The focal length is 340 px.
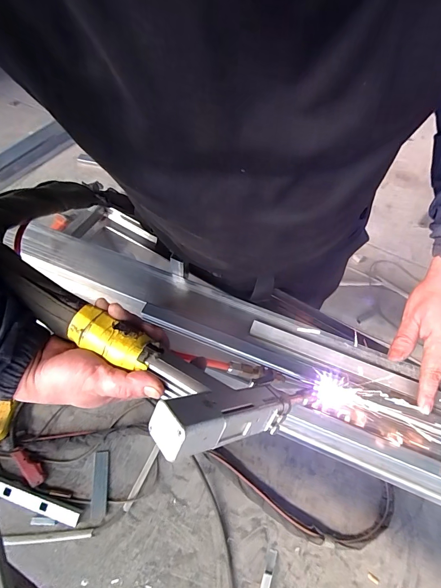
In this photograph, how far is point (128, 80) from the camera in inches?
8.54

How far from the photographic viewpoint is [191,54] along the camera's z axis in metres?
0.198

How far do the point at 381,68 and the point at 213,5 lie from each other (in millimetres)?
107

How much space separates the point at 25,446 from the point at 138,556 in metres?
0.528

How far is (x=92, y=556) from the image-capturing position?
3.396ft

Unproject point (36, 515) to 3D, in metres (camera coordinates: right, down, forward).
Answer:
(-0.592, 0.714, 1.069)

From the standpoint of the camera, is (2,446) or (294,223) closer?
(294,223)

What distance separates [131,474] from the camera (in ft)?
3.770

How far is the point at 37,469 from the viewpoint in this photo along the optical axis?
1.140m

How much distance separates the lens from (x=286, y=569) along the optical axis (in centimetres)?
101.4

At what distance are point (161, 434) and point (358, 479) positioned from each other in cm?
115.1

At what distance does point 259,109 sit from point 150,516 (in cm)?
124.1

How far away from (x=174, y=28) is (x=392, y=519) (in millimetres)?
1378

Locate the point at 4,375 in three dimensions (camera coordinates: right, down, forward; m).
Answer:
(-0.191, 0.073, 0.300)

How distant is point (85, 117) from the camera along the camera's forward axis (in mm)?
239

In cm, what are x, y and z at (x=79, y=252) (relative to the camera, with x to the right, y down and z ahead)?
(-21.7, -6.3, 52.6)

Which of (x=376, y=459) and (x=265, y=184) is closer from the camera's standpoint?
(x=265, y=184)

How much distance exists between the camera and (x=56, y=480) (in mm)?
1139

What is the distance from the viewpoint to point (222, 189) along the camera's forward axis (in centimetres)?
29.0

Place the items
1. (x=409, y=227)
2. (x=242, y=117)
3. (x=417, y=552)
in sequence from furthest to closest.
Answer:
(x=409, y=227)
(x=417, y=552)
(x=242, y=117)

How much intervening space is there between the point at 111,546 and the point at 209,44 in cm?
131.9

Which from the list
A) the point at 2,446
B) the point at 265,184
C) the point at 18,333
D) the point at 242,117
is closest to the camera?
the point at 242,117
